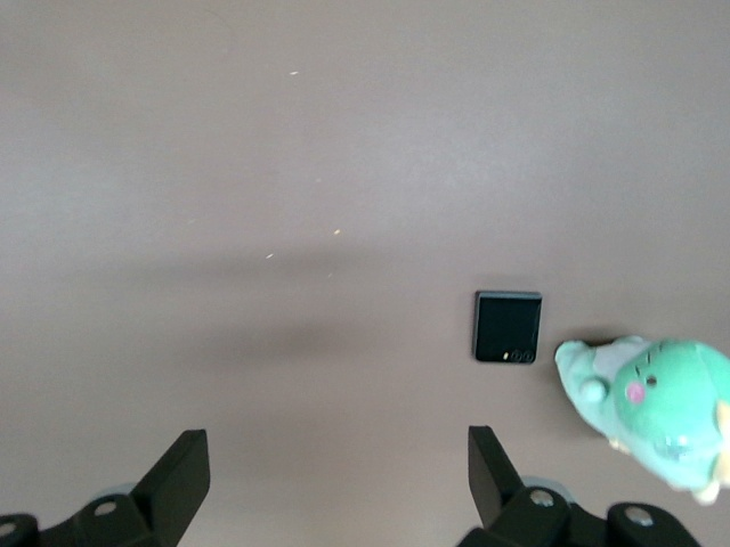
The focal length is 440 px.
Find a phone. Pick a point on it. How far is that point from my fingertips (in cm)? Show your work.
Where the fingertips would meet: at (338, 435), depth ≈ 16.4 cm
Phone: at (505, 313), depth ≈ 50.1 cm
Forward = object depth − fingertip depth = 50.1 − 16.4 = 33.7 cm
Right of the fingertips ≈ 16.8 cm
Down from the fingertips ≈ -1.6 cm
Distance = √(forward² + right² + down²) = √(33.7² + 16.8² + (-1.6)²) = 37.7 cm
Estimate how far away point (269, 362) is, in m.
0.53
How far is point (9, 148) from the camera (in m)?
0.50
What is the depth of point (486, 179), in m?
0.48
